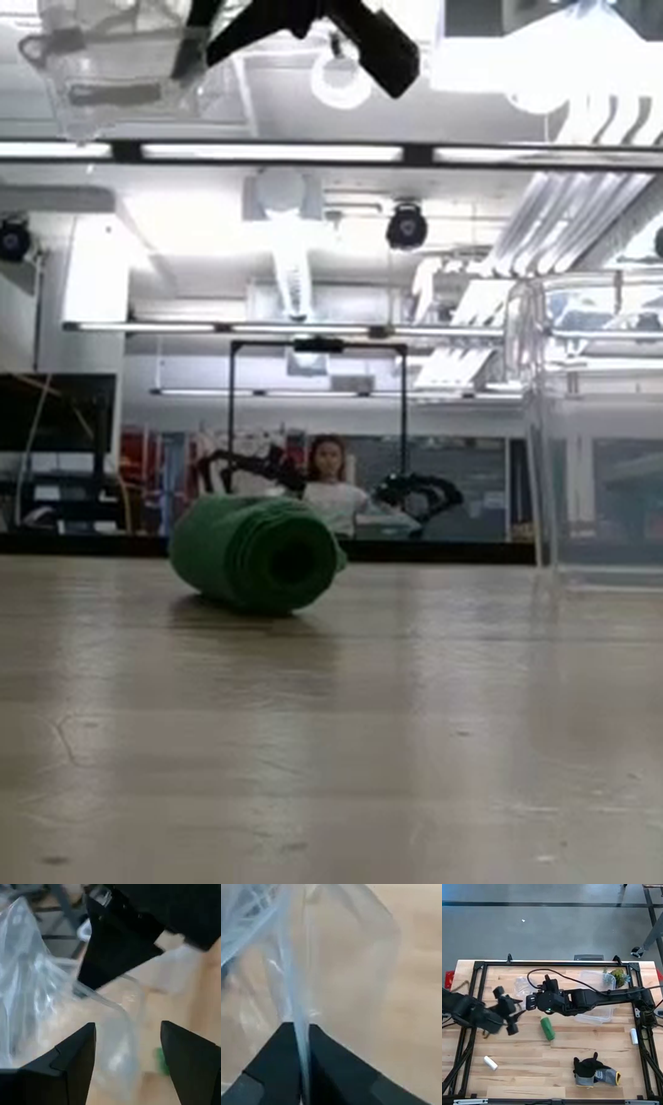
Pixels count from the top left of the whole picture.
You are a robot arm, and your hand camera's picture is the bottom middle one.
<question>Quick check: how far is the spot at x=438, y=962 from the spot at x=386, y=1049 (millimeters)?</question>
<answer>Around 99 mm.</answer>
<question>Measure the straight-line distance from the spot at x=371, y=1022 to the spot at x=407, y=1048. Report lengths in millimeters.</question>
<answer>Around 43 mm.</answer>
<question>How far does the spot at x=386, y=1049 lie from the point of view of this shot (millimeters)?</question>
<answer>Around 389 mm.</answer>
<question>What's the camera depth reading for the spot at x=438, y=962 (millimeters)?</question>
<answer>Around 405 mm.</answer>
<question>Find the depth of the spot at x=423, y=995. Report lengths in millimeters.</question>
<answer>Around 397 mm.</answer>
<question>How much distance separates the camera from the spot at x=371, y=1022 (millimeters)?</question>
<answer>Around 406 mm.</answer>
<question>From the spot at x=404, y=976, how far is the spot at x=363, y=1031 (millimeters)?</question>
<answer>Around 69 mm.</answer>
